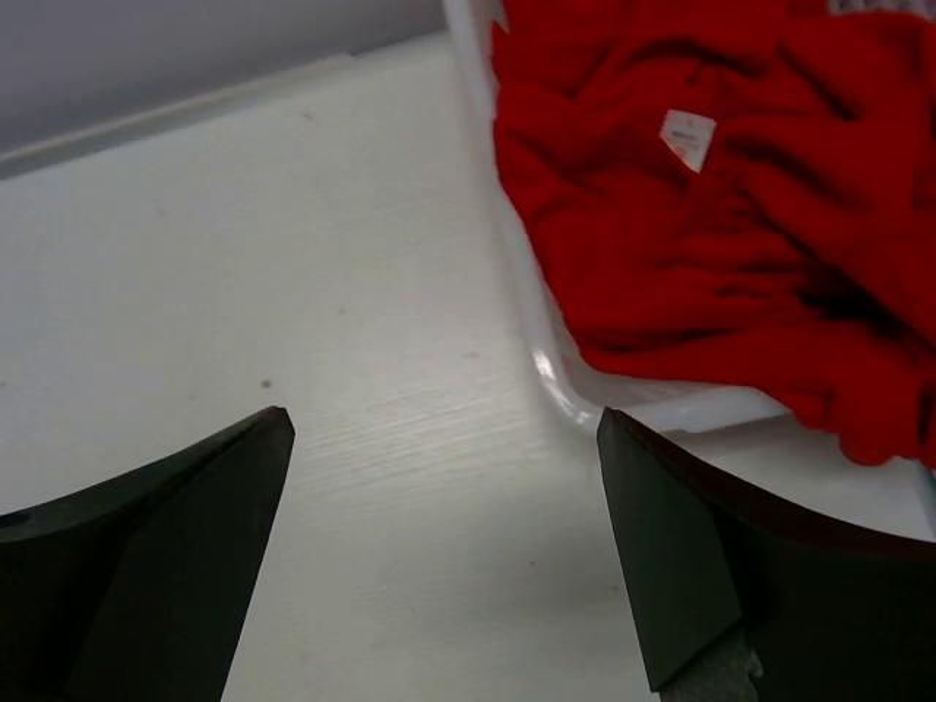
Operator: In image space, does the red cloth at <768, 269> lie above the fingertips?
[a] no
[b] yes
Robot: b
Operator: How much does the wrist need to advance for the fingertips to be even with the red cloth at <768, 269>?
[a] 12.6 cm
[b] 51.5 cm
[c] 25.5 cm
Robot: a
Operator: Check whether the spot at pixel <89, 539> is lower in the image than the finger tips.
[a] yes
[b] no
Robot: a
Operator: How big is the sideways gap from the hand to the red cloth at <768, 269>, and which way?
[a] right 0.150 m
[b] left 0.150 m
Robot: a
